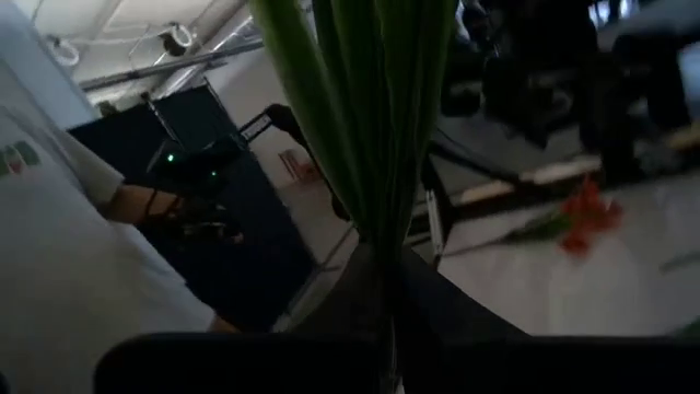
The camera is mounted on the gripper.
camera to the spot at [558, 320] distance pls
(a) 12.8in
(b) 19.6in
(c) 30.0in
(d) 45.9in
b
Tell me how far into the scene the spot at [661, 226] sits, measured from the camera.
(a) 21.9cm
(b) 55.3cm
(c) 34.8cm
b
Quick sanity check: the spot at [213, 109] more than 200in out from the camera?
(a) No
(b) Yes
a
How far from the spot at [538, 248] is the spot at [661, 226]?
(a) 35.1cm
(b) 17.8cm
b
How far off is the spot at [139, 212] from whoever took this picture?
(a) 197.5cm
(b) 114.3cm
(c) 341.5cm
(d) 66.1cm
d
